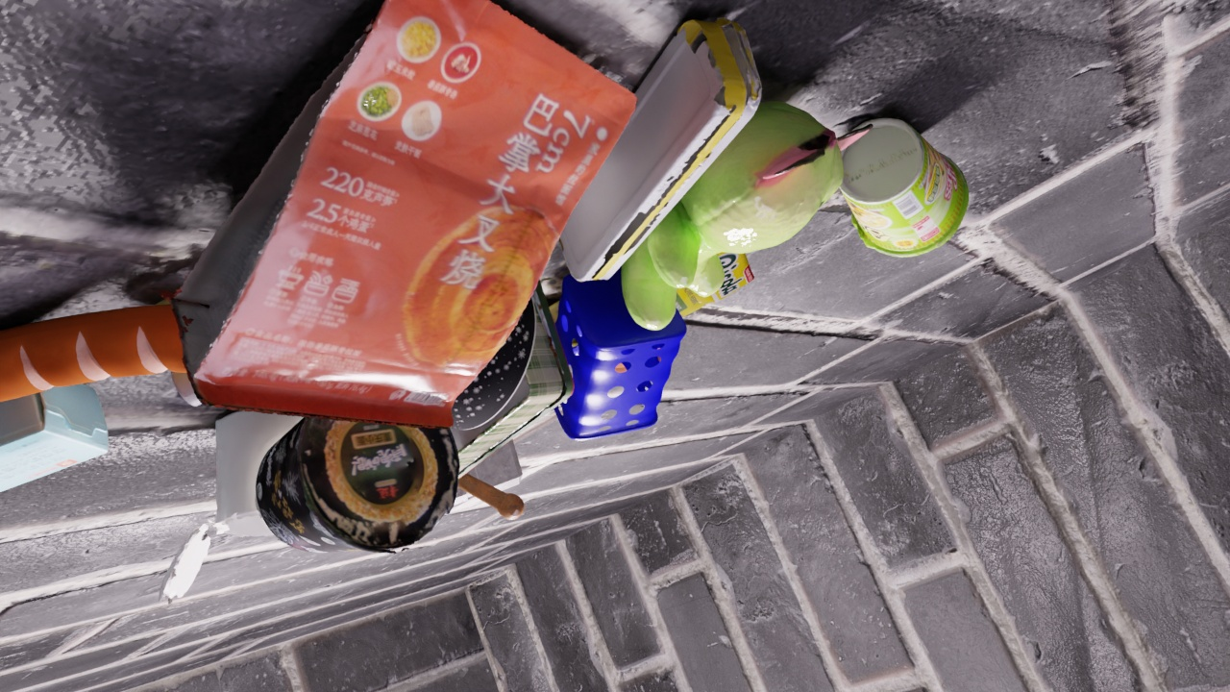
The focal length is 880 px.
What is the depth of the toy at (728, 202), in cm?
60.2
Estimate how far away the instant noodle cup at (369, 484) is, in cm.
69.7
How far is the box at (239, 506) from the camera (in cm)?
73.7
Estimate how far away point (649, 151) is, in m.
0.528
